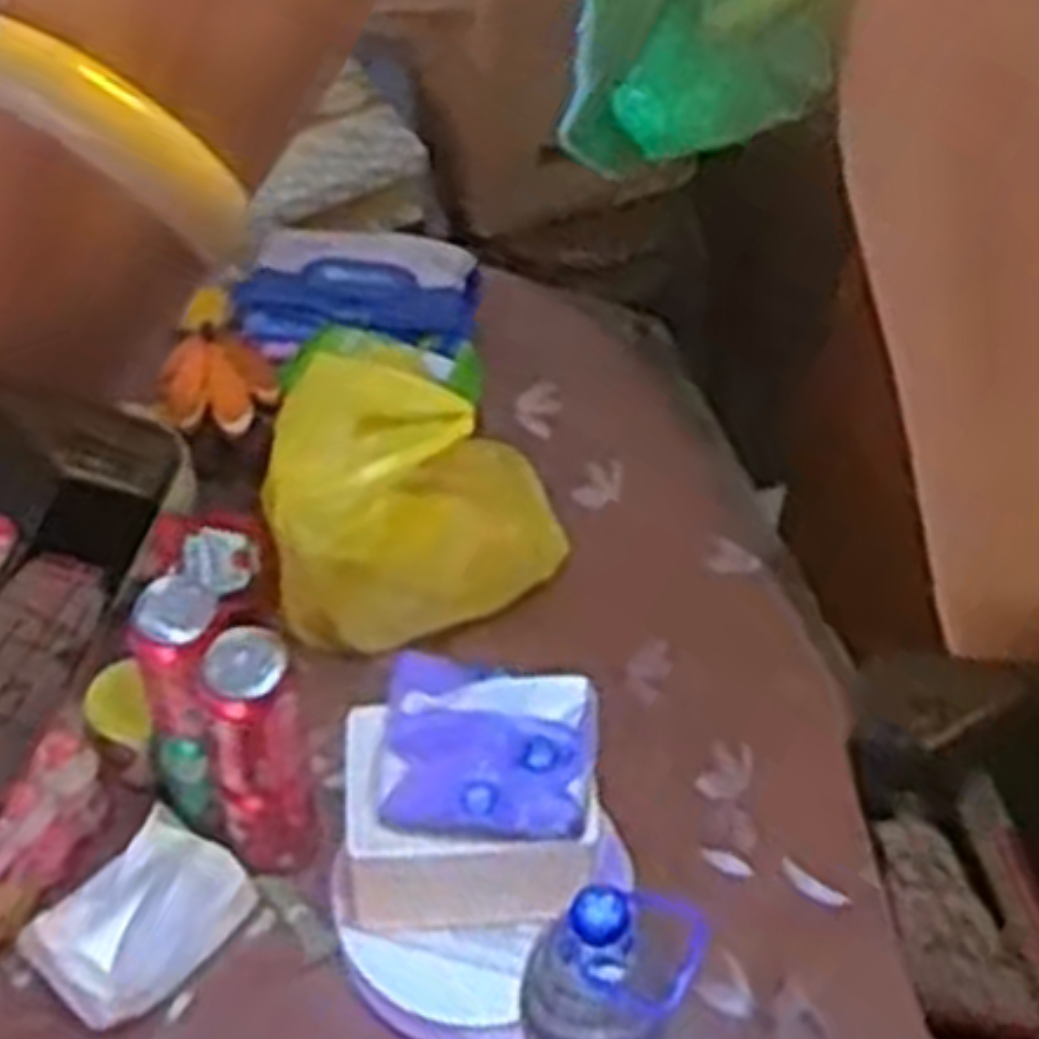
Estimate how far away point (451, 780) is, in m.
1.152
